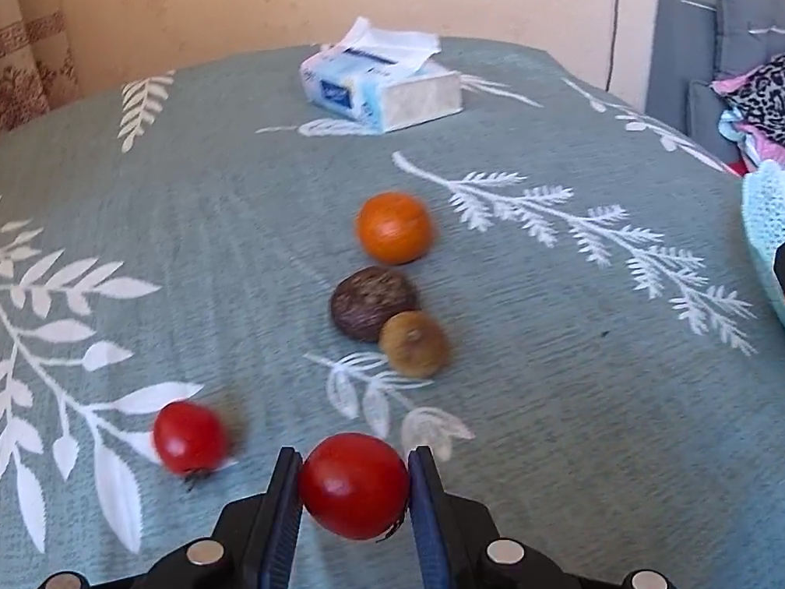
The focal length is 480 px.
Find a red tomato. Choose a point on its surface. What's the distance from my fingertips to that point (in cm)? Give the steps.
Where the fingertips would meet: pixel (354, 464), depth ≈ 13.1 cm
Red tomato: pixel (353, 484), depth ≈ 10.5 cm
Forward = object depth - fingertip depth = 10.5 - 13.1 = -2.6 cm
Right of the fingertips ≈ 0.0 cm
Down from the fingertips ≈ -0.2 cm
Distance = sqrt(forward^2 + right^2 + down^2) = sqrt((-2.6)^2 + 0.0^2 + (-0.2)^2) = 2.6 cm
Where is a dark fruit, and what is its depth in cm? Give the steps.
Position in the image: (374, 294)
Edge pixels: (339, 328), (403, 275)
Apparent size = sqrt((403 - 339)^2 + (328 - 275)^2) = 83 px
True size ≈ 3.7 cm
Depth = focal length * true size / apparent size = 480 * 3.7 / 83 = 21.4 cm
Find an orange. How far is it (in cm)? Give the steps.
Position in the image: (392, 223)
Edge pixels: (360, 243), (428, 212)
Apparent size = sqrt((428 - 360)^2 + (243 - 212)^2) = 75 px
True size ≈ 3.9 cm
Depth = focal length * true size / apparent size = 480 * 3.9 / 75 = 25.0 cm
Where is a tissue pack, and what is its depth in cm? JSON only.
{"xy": [357, 82], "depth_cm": 35.4}
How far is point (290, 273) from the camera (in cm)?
25.2
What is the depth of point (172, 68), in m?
0.958
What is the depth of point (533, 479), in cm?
16.3
